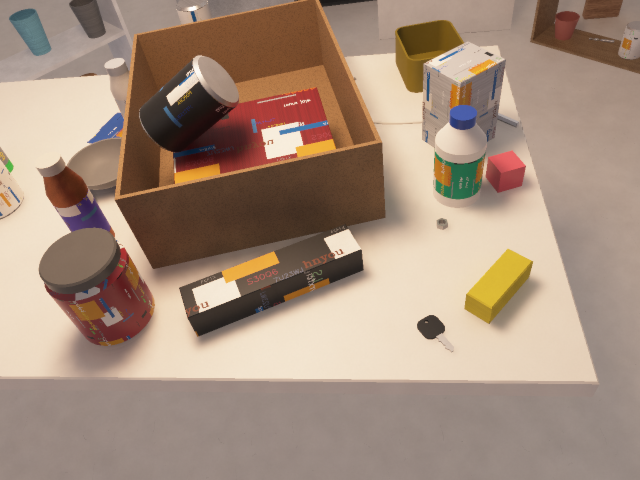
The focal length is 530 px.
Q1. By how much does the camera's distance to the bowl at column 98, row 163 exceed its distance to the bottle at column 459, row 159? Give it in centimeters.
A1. 20.3 centimetres

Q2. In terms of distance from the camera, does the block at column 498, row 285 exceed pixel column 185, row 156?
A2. No

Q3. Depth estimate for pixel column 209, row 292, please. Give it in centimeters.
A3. 58.4 centimetres

